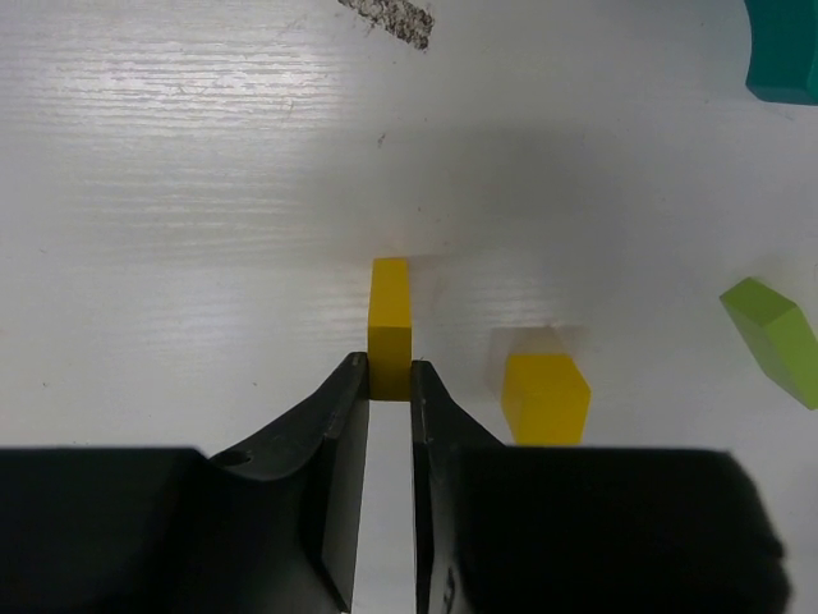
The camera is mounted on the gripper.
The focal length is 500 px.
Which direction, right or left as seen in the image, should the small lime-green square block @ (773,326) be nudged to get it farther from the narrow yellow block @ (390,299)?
right
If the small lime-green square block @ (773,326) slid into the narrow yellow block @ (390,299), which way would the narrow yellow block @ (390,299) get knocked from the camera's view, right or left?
left
